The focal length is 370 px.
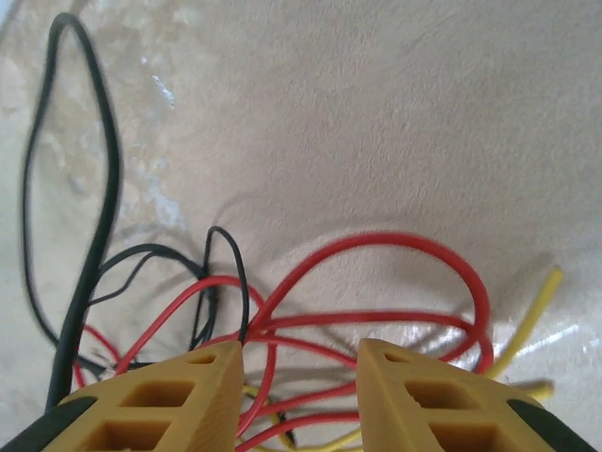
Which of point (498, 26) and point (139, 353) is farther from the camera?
point (139, 353)

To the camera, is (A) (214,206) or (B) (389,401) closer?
(B) (389,401)

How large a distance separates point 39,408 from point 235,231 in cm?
24.9

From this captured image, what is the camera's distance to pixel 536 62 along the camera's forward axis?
0.08 m

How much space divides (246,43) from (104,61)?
0.06 metres

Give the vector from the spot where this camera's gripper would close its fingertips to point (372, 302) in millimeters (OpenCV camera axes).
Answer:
(22, -9, 21)

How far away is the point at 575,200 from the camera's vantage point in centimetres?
8.3

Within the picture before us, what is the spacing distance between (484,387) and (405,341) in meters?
0.05

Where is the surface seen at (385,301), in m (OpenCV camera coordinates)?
(0.026, 0.024, 0.113)

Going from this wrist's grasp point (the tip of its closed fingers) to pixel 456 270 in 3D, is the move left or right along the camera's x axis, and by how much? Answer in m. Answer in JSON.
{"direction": "right", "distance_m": 0.042}

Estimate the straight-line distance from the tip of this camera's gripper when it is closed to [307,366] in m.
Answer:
0.05

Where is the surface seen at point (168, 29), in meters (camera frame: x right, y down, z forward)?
(-0.041, -0.061, 0.115)

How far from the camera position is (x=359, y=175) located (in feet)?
0.34

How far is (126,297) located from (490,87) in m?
0.17

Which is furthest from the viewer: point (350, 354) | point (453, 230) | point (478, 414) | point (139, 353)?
point (139, 353)

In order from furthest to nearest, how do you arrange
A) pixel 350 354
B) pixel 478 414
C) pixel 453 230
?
pixel 350 354
pixel 453 230
pixel 478 414

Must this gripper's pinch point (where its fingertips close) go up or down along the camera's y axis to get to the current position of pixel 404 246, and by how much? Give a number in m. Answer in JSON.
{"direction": "up", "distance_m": 0.028}

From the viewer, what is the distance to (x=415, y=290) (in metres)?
0.11

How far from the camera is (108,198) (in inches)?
5.92

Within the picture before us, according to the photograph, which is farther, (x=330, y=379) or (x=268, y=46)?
(x=330, y=379)

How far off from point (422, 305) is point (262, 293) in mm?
56

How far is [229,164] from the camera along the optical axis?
0.400 ft

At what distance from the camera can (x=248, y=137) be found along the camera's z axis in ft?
0.38

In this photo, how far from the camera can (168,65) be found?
120mm

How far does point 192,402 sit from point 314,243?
64 millimetres

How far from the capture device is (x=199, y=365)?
76 mm

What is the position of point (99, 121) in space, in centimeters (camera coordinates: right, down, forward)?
(-7.7, -4.0, 14.2)
